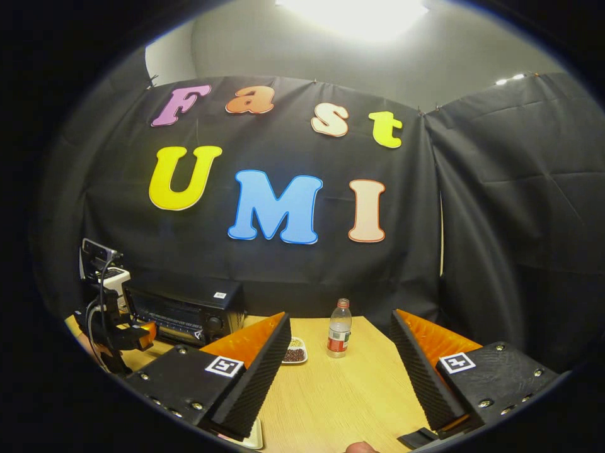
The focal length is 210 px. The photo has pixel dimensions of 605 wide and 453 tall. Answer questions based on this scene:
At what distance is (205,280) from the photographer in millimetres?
626

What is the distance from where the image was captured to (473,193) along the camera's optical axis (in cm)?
67.0

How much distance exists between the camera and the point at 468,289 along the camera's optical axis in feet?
2.06

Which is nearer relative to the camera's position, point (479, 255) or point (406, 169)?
point (479, 255)

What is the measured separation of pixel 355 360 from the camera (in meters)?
0.45

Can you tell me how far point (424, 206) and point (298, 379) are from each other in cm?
95.1

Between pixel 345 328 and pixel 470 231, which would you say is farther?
pixel 470 231

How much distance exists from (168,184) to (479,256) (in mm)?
1332

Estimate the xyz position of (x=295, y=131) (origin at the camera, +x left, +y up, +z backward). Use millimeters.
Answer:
(44, 459, -775)

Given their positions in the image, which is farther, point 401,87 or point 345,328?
point 401,87

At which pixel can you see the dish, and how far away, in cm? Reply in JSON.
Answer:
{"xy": [295, 352], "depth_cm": 47.5}

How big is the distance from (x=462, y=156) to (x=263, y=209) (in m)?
0.99

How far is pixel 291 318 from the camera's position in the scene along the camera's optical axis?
743 millimetres

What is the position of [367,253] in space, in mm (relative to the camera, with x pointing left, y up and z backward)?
(-270, -130, -804)

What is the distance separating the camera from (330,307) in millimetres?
771

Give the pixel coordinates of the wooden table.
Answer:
(341, 402)

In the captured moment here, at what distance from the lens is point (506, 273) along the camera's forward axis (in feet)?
1.55

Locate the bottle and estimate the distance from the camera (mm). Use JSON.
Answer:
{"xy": [339, 328], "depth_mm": 462}

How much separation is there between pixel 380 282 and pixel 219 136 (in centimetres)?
99.4

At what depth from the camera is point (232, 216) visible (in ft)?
2.35
